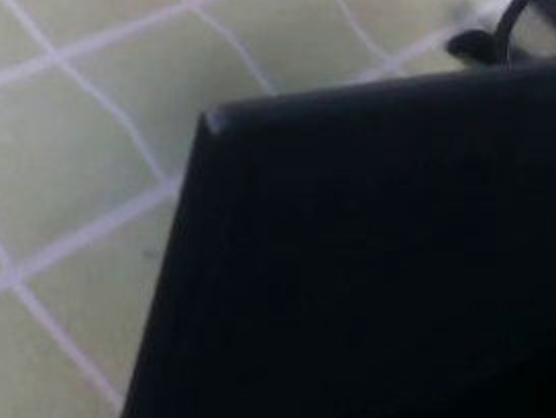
Q1. Find the distance between point 554,190 and the camera. I need it in centimeters. No need to be exact.
A1. 22

Q2. Tell me the distance from the viewpoint to point 320,149. I need it in centimeters. No need to be exact.
A2. 16

Q3. Does point 367,353 fall at a range of less than 10 cm from the camera? Reply YES or NO.
A3. NO

